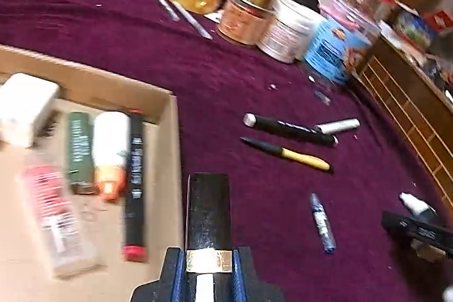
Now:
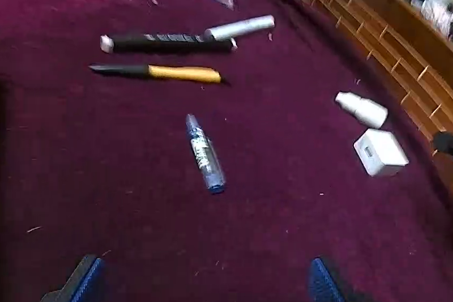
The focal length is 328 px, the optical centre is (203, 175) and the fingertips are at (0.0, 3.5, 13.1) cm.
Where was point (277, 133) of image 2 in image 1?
[363, 218]
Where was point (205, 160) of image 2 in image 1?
[325, 229]
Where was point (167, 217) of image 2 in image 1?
[298, 265]
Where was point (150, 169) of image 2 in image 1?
[287, 228]
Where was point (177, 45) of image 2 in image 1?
[298, 133]
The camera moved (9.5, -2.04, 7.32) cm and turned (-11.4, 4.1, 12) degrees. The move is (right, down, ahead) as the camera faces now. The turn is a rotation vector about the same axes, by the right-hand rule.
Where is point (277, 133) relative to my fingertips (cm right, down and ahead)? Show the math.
Match in image 1: (363, 218)
Lens distortion: too large to triangulate
Depth ≈ 29.4 cm
Right of the camera = (x - centre x) * depth / focal length = (277 - 203) * 29.4 / 328 = 6.6 cm
Down from the camera = (y - centre y) * depth / focal length = (133 - 175) * 29.4 / 328 = -3.8 cm
Offset = (right, down, depth) - fingertips = (6.6, -3.8, 29.4) - (0.0, 3.5, 13.1) = (6.6, -7.3, 16.3) cm
Between the fingers? no
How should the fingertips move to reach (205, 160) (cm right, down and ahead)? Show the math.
Match in image 1: (325, 229)
Lens distortion: too large to triangulate
Depth ≈ 24.1 cm
Right of the camera = (x - centre x) * depth / focal length = (205 - 203) * 24.1 / 328 = 0.1 cm
Down from the camera = (y - centre y) * depth / focal length = (160 - 175) * 24.1 / 328 = -1.1 cm
Offset = (right, down, depth) - fingertips = (0.1, -1.1, 24.1) - (0.0, 3.5, 13.1) = (0.1, -4.6, 11.0) cm
Between the fingers? no
